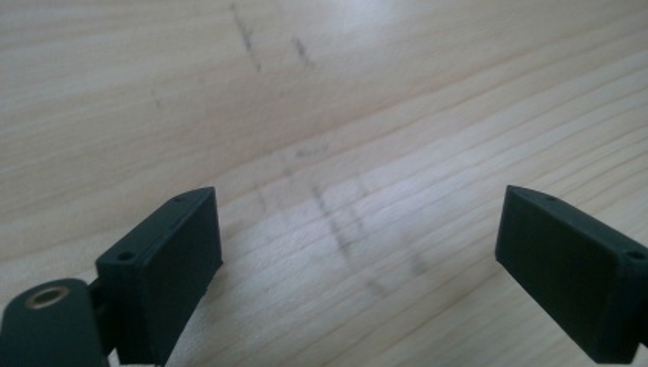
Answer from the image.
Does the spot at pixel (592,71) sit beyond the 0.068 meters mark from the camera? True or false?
true
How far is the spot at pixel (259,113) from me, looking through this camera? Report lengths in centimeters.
13.3 centimeters
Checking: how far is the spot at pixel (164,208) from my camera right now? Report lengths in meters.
0.078 meters
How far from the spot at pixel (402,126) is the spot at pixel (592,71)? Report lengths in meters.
0.107 meters
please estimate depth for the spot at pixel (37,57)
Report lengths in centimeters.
13.5 centimeters
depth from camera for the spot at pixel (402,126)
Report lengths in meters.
0.138 meters
